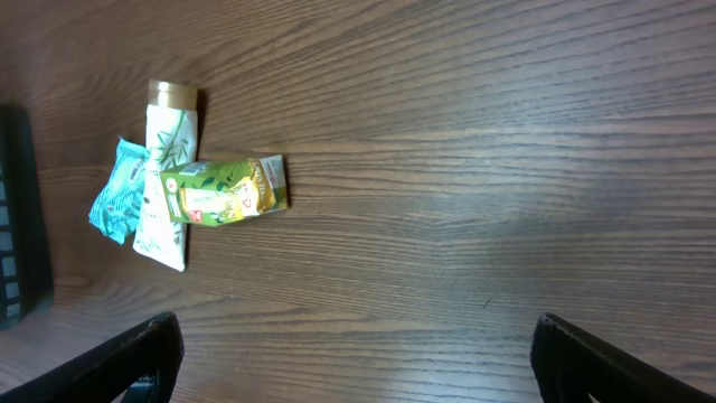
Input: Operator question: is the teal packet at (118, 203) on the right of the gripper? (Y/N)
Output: N.
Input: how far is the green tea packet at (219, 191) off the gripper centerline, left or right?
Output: 5.1 inches left.
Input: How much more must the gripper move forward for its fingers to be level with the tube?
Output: 11.5 inches.
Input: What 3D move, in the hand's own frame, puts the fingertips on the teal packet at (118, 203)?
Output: 11.3 inches left, 4.4 inches down, 12.5 inches forward.
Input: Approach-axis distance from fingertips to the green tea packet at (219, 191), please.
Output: 9.5 inches.
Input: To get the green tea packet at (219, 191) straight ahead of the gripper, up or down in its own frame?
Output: Down.
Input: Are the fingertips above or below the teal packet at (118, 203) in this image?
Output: Below.
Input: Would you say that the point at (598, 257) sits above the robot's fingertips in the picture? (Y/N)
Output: Y.
